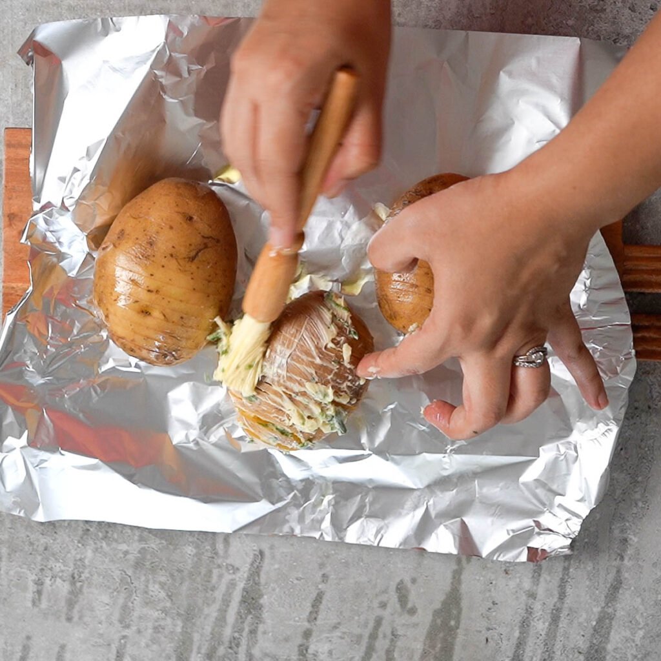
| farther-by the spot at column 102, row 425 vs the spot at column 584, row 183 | 7.3 inches |
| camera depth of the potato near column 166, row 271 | 22.9 inches |
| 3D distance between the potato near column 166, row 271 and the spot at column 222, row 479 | 5.7 inches |
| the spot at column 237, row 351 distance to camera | 23.2 inches |
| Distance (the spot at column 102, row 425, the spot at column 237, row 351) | 4.5 inches |
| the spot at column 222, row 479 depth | 25.8 inches |
